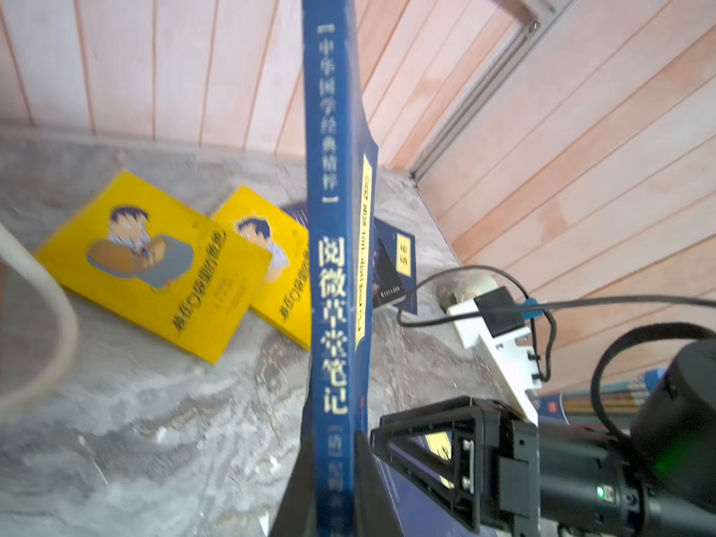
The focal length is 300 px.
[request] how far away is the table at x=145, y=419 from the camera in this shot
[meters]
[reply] Depth: 0.271 meters.
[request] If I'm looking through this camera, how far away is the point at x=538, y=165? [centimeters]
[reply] Close to 63.1 centimeters.
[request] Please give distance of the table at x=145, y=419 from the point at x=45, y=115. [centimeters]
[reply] I'd say 39.0 centimeters.
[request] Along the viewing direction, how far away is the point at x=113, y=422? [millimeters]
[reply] Somewhere near 258 millimeters.
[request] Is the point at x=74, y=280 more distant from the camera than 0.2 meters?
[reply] Yes
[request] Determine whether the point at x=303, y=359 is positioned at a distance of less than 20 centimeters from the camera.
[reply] No
